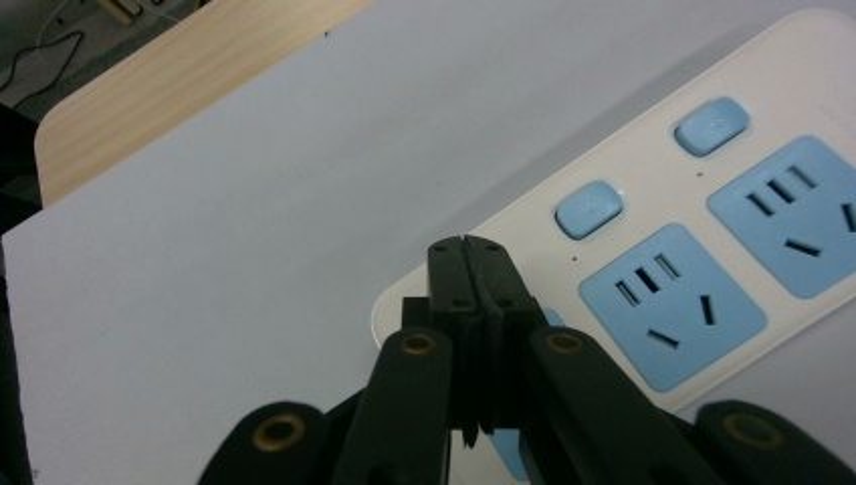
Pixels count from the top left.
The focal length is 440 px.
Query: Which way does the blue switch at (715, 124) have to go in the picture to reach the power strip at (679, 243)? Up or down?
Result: Down.
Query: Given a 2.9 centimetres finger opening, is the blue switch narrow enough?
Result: Yes.
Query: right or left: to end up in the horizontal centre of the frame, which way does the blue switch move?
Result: Left.
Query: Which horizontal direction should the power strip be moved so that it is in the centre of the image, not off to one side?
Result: Left.
